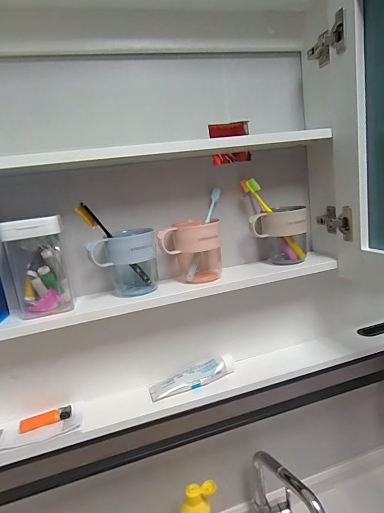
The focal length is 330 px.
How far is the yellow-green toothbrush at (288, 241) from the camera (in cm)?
61.8
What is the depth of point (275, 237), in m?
0.589
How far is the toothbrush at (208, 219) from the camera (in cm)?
60.1
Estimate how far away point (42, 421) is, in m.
0.551
